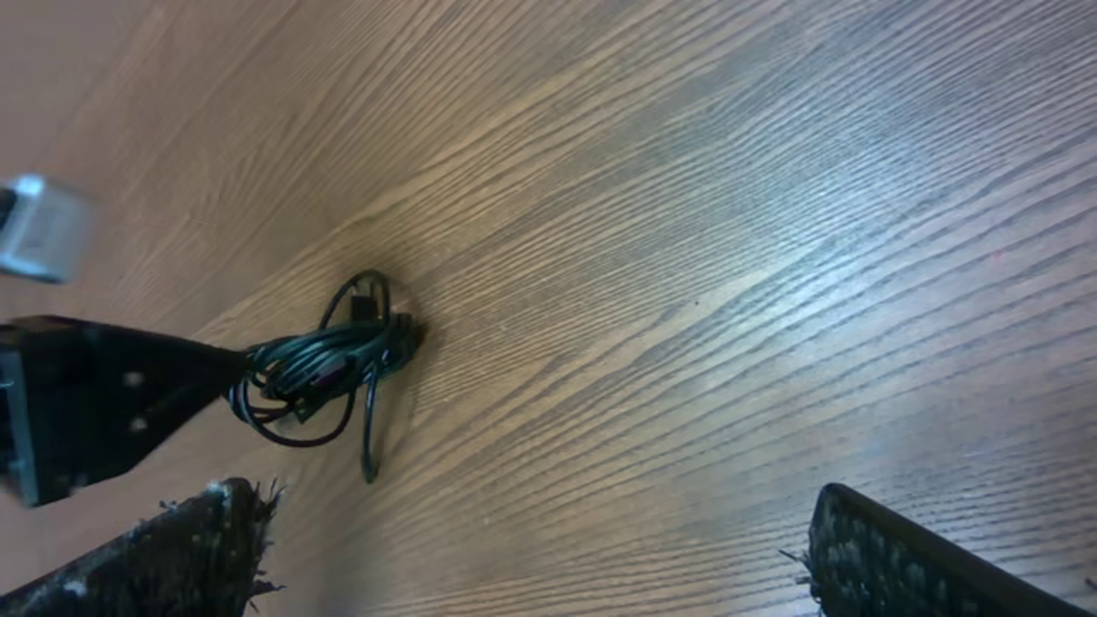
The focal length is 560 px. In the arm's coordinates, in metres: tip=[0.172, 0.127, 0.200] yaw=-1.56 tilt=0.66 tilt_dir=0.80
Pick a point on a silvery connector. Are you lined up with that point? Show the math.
Silvery connector: at (47, 213)
Where the gripper would land if it went straight down: (751, 383)
Error right in the picture ≈ -0.243 m
Error up in the picture ≈ 0.075 m
Picture right, in the arm's axes = (cos(yaw), sin(yaw)) = (cos(-1.56), sin(-1.56)) = (0.011, -1.000)
Picture up, in the arm's axes = (-sin(yaw), cos(yaw)) = (1.000, 0.011)
Move = error right × picture right + error up × picture up = -0.243 × (0.011, -1.000) + 0.075 × (1.000, 0.011) = (0.072, 0.244) m
New position = tip + move = (0.172, 0.127) + (0.072, 0.244) = (0.244, 0.371) m
Length of the move = √(0.072² + 0.244²) = 0.254 m
Lined up (within 0.02 m)? 0.254 ≥ 0.02, so no
